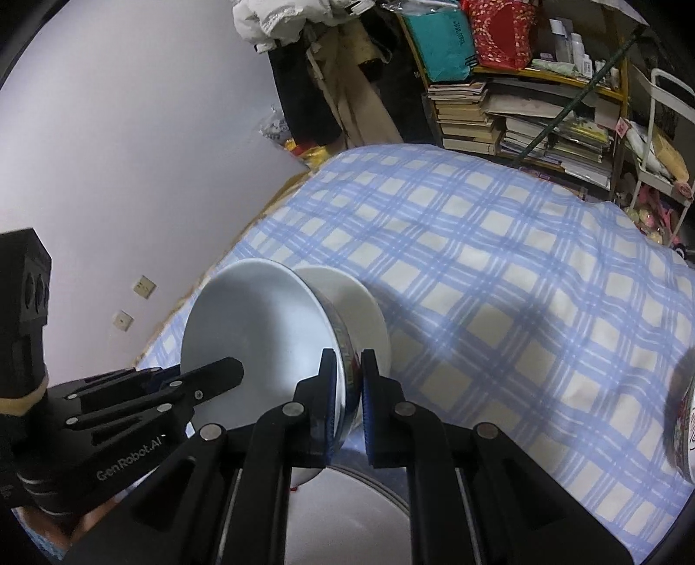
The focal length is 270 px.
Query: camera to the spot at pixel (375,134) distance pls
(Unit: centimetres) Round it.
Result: Somewhere near 92 centimetres.
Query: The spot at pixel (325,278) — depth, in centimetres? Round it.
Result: Depth: 20 centimetres.
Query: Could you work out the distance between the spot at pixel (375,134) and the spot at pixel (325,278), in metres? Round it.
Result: About 0.94 metres, straight-line.
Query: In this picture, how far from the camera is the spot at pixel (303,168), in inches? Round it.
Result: Maybe 47 inches.
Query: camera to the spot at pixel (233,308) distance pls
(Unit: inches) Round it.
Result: Roughly 6 inches.
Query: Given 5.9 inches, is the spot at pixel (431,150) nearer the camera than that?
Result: No
